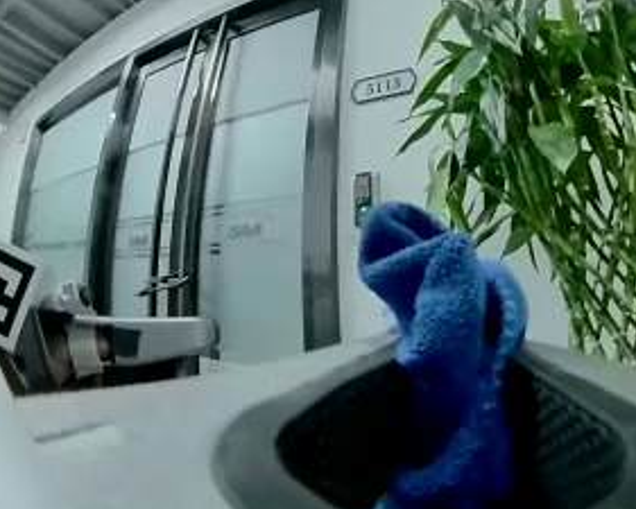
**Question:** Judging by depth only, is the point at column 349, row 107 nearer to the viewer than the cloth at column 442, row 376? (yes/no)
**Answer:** No.

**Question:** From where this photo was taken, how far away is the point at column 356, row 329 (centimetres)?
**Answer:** 116.4 centimetres.

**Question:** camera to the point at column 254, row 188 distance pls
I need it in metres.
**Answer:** 1.557 metres.

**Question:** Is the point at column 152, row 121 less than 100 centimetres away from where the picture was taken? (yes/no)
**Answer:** No.

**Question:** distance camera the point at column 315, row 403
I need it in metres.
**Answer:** 0.078 metres.

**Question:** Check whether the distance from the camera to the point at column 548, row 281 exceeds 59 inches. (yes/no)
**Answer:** No.

